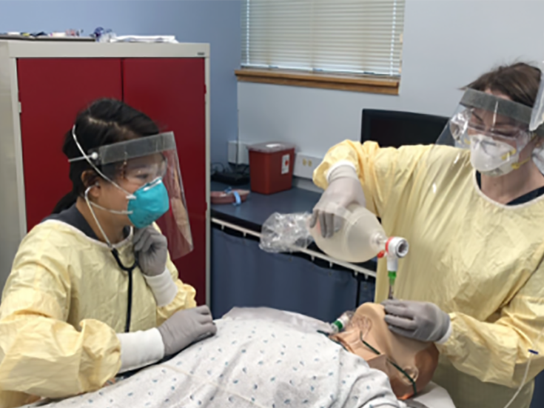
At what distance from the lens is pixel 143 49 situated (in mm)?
2679

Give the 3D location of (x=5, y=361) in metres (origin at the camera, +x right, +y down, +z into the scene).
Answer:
(-0.53, 0.31, 1.17)

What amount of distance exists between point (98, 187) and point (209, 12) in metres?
2.34

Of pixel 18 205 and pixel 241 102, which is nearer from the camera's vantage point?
pixel 18 205

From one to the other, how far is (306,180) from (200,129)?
0.78 m

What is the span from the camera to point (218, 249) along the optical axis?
3.19 metres

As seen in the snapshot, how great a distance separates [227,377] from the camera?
131cm

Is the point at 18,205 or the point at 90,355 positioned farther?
the point at 18,205

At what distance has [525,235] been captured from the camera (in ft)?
5.07

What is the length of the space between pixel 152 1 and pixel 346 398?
103 inches

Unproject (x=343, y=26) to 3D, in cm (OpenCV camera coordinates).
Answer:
(39, -96, 325)

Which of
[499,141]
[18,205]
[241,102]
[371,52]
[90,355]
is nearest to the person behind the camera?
[90,355]

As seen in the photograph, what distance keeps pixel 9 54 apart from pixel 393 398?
1881mm

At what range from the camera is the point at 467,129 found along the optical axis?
5.04ft

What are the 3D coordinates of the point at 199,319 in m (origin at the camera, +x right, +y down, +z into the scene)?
(-0.18, 0.29, 1.48)

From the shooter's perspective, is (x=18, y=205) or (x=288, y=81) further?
(x=288, y=81)

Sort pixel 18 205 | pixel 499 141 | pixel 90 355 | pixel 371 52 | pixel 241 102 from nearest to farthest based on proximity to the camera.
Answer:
pixel 90 355 → pixel 499 141 → pixel 18 205 → pixel 371 52 → pixel 241 102

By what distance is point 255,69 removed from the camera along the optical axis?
3.73 m

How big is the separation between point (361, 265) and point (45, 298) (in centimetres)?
146

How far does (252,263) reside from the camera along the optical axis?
3.00 metres

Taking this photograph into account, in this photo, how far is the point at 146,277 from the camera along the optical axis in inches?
64.1

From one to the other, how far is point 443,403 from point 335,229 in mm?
511

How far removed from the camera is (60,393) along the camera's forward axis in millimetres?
1221
